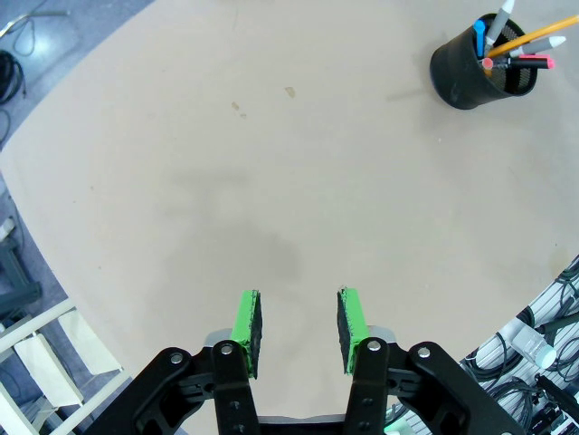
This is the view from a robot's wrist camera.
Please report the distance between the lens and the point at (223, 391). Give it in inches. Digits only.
3.5
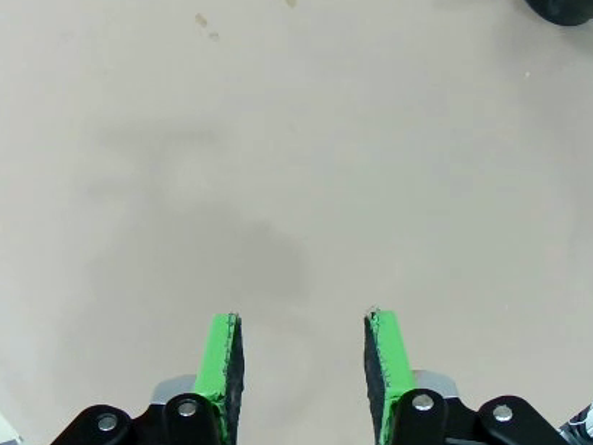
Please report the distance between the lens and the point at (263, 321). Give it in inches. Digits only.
14.1
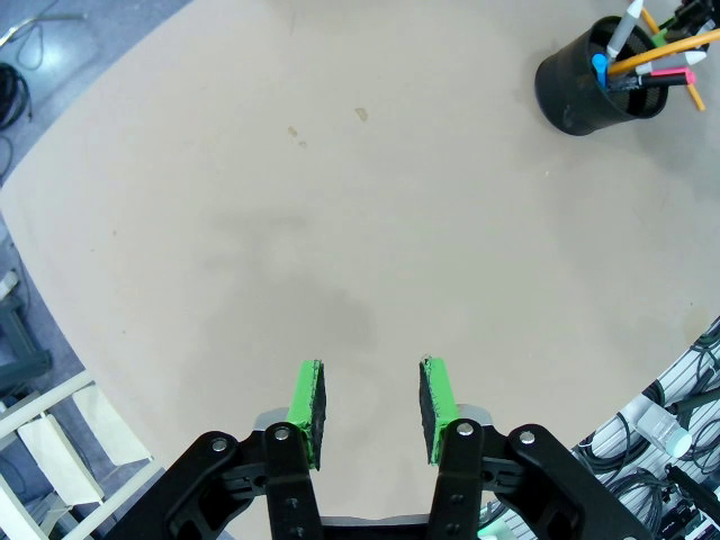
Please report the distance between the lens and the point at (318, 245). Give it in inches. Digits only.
13.3
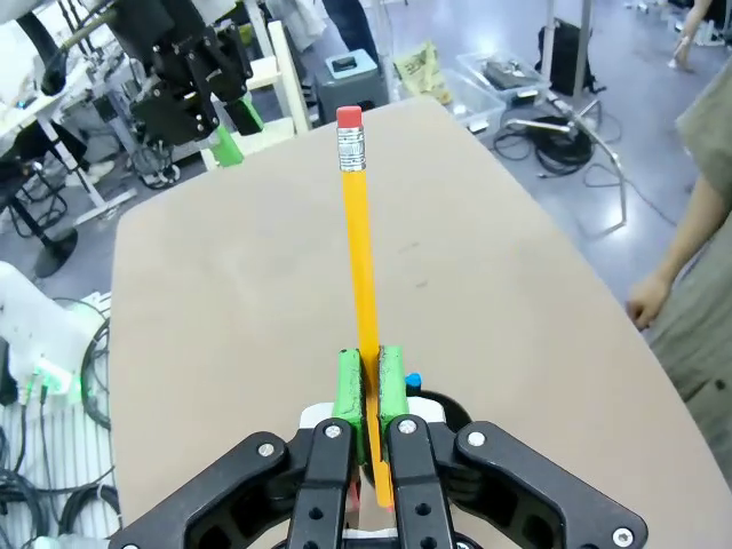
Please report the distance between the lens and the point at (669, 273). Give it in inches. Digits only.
19.3
